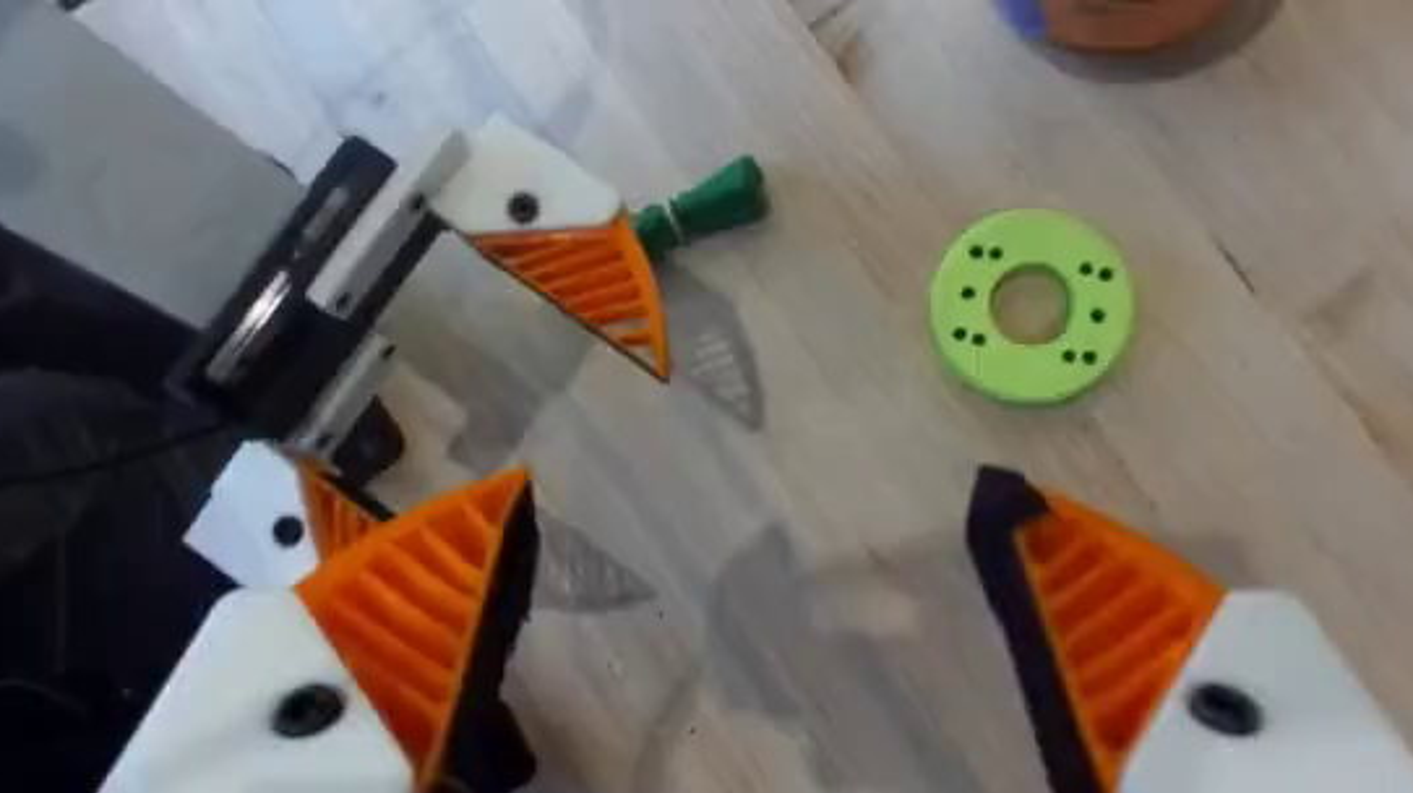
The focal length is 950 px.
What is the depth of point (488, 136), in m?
0.311
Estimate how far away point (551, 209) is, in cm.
30.9
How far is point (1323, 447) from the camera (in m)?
0.423
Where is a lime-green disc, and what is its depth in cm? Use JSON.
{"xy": [1031, 238], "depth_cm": 42.9}
